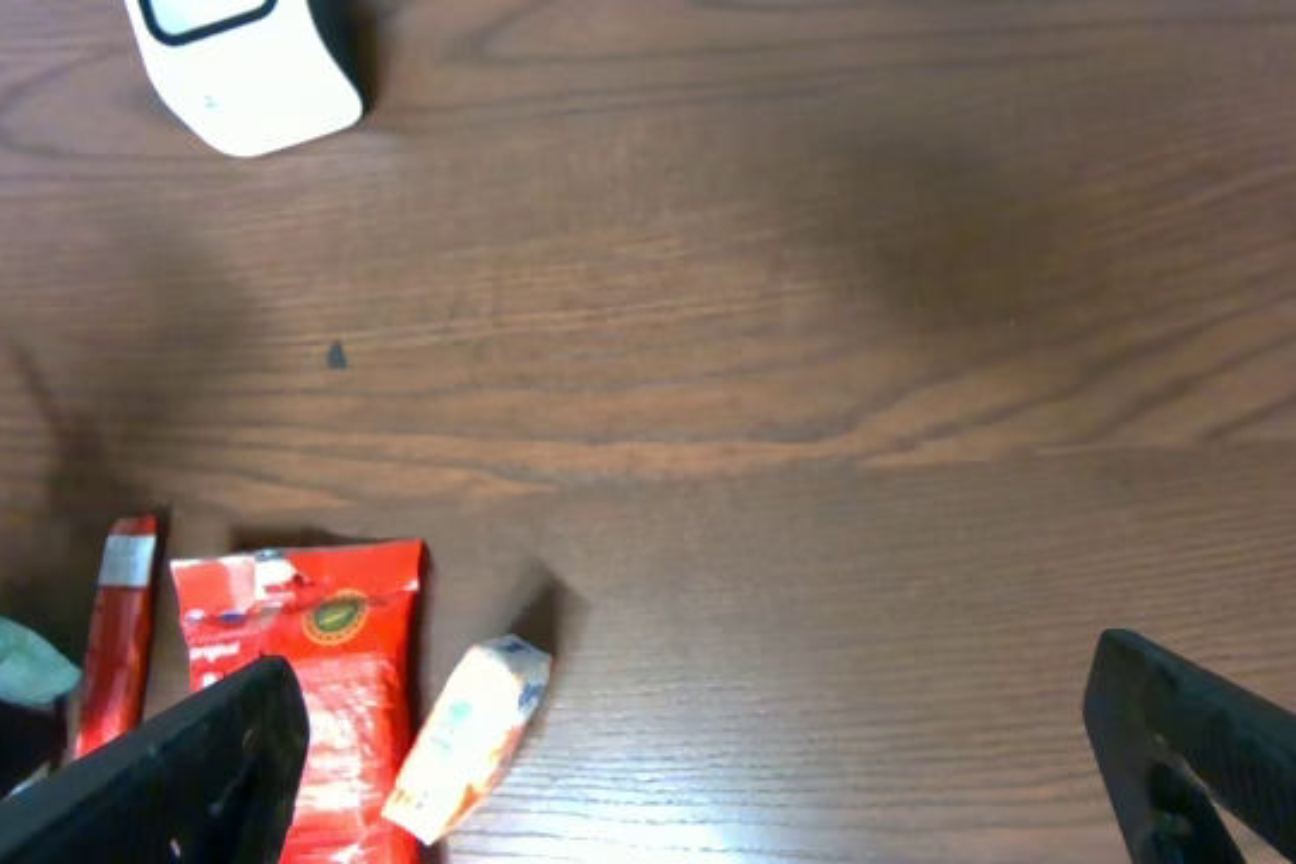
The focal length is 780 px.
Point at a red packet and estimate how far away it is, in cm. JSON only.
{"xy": [121, 610], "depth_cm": 37.2}
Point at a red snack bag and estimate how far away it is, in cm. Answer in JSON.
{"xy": [303, 603], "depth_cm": 35.3}
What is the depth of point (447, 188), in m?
0.406
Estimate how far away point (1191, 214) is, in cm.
34.5
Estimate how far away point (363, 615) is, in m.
0.348
